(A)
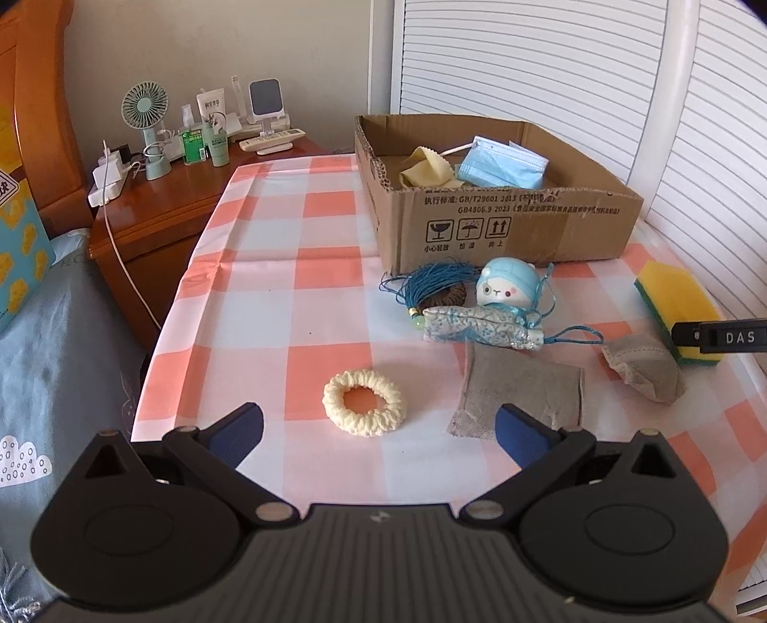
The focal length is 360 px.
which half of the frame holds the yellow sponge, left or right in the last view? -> Right.
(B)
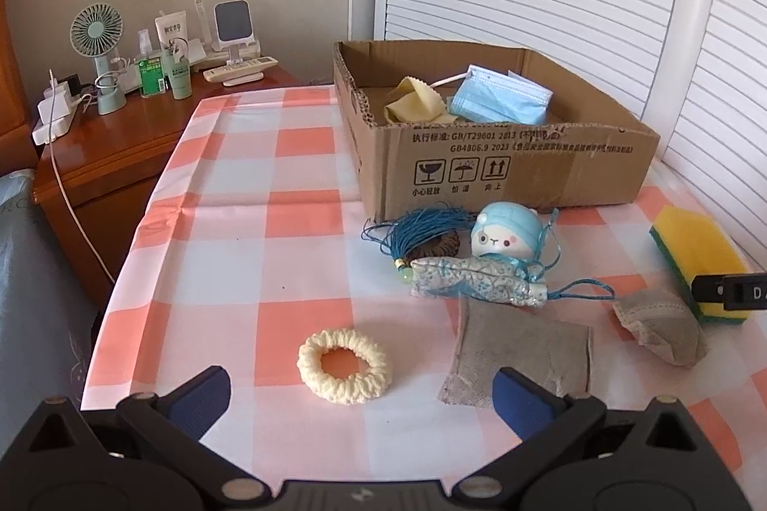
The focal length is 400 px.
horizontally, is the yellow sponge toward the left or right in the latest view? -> Right.
